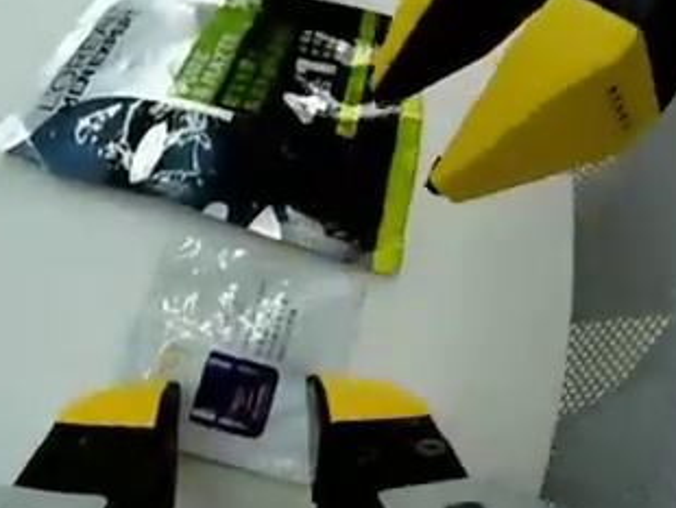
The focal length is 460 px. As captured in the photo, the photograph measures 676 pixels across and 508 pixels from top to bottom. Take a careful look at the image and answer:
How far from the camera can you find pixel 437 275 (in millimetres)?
152

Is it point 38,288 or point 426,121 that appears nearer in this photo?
point 38,288

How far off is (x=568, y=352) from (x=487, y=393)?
36 mm

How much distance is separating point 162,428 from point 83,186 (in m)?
0.100

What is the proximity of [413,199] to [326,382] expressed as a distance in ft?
0.257

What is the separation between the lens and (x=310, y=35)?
0.180 metres

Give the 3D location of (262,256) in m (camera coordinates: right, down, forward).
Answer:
(-0.024, 0.001, 0.145)

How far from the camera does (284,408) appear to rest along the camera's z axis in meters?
0.130

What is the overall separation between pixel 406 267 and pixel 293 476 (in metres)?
0.074

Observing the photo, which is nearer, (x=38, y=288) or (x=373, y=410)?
(x=373, y=410)

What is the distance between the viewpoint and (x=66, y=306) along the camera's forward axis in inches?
5.04

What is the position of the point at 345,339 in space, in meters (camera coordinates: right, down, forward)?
(0.003, 0.026, 0.140)

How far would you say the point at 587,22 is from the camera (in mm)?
63

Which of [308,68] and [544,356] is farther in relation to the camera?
[308,68]

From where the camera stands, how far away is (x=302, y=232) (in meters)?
0.148

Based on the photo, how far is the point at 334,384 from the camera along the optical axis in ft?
0.342

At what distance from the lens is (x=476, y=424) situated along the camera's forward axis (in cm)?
13.6
